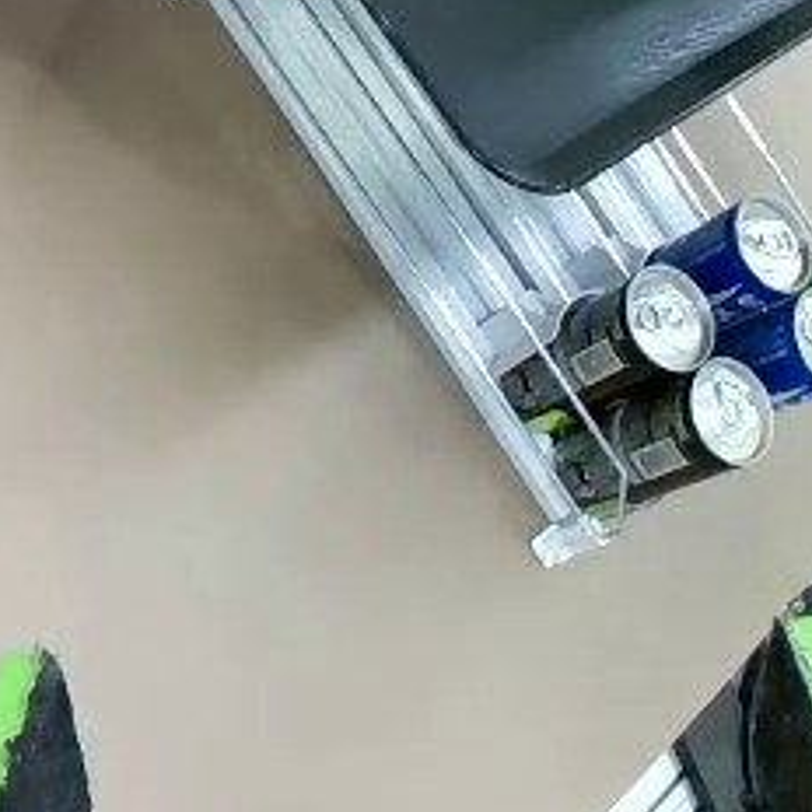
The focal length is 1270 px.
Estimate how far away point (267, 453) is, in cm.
60.1
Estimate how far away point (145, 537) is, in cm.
56.2
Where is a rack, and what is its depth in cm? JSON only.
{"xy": [484, 257], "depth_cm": 68.6}
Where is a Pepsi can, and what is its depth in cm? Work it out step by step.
Pixel: (750, 257)
Edge pixels: (713, 217), (762, 306)
Apparent size = √((762 − 713)² + (306 − 217)²) = 102 px
Physical size ≈ 4.9 cm
Distance from the camera = focal length × physical size / apparent size = 1270 × 4.9 / 102 = 61.0 cm
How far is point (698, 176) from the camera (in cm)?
78.6
